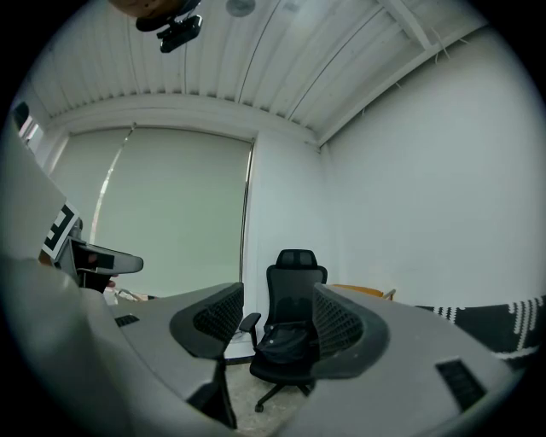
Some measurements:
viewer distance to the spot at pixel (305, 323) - 2.4 feet
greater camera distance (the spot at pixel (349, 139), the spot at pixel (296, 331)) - the spot at pixel (349, 139)
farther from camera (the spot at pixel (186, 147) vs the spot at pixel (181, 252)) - the spot at pixel (186, 147)
